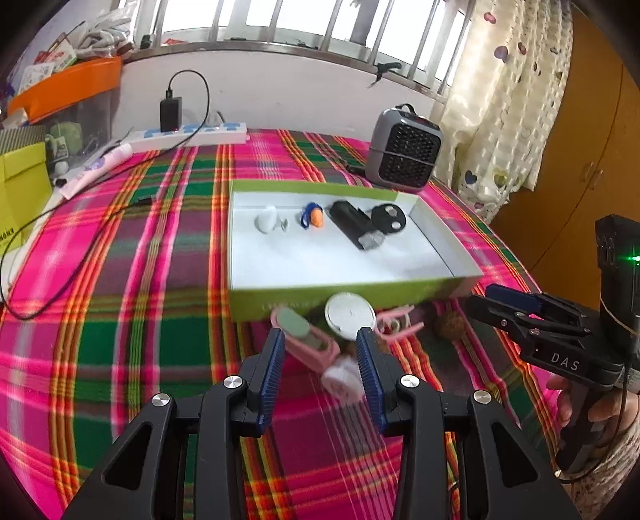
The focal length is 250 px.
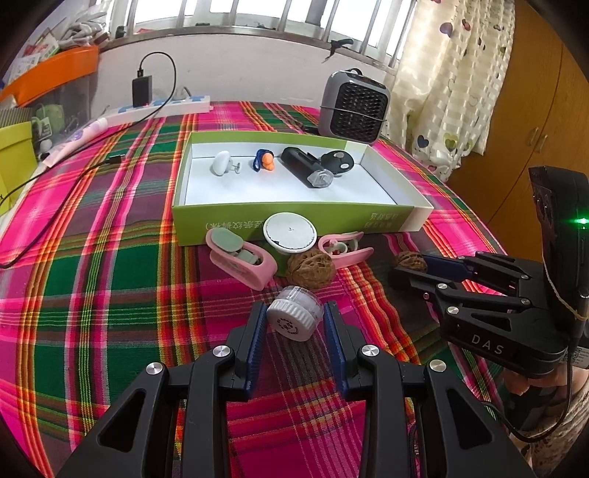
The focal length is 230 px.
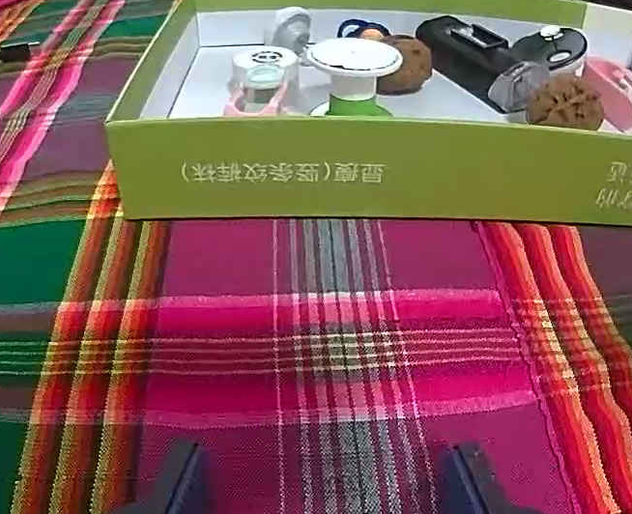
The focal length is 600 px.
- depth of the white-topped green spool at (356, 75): 19.5cm.
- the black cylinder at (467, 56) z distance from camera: 24.7cm.
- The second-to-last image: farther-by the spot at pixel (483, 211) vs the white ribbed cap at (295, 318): 69.0cm.
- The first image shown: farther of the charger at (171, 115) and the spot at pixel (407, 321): The charger at (171, 115).
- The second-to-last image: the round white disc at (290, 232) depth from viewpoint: 14.1cm.
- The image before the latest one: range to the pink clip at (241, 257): 13.8cm.
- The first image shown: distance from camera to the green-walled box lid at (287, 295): 15.4cm.
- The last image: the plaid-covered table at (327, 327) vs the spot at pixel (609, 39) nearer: The plaid-covered table at (327, 327).
